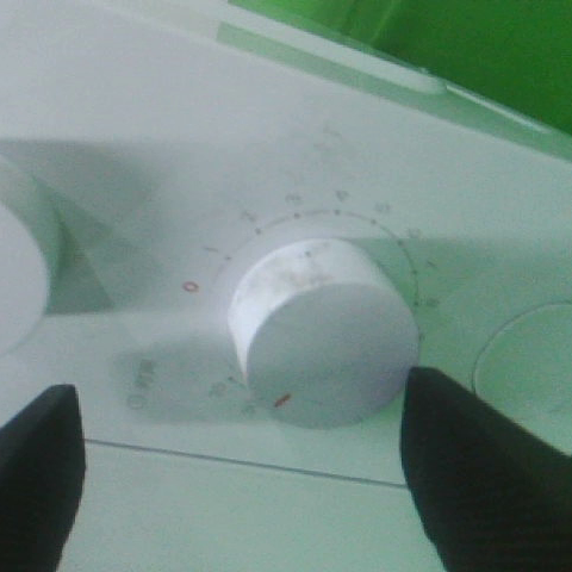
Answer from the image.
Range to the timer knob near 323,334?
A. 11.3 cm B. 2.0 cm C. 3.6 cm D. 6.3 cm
A. 11.3 cm
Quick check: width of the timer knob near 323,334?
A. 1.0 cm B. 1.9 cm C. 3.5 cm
C. 3.5 cm
